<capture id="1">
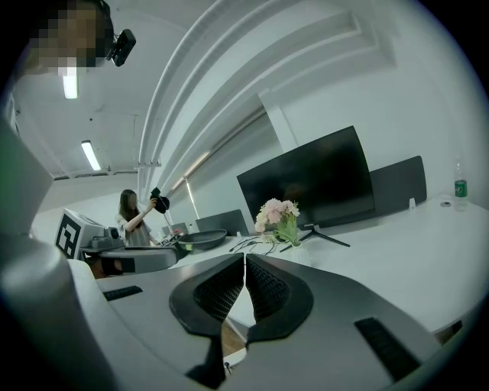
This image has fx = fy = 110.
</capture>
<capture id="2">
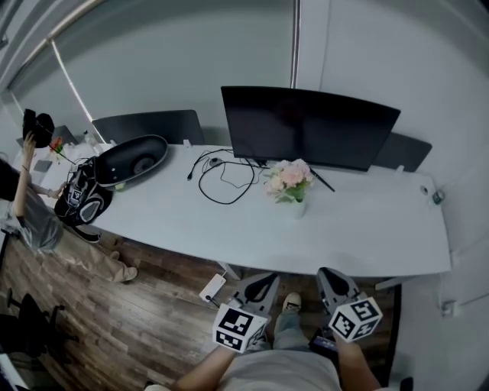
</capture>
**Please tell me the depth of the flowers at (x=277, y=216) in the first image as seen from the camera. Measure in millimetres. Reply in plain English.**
The flowers at (x=277, y=216) in the first image appears at a camera distance of 353 mm.

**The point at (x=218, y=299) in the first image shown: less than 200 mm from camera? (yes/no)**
yes

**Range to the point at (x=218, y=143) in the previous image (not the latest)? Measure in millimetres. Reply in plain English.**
The distance from the camera to the point at (x=218, y=143) in the previous image (not the latest) is 1239 mm.

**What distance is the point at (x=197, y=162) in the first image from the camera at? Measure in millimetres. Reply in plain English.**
The point at (x=197, y=162) in the first image sits 1523 mm from the camera.

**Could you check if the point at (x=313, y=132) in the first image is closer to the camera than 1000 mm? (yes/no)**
yes

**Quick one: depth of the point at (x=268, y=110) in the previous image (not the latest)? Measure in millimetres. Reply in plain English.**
The point at (x=268, y=110) in the previous image (not the latest) sits 672 mm from the camera.

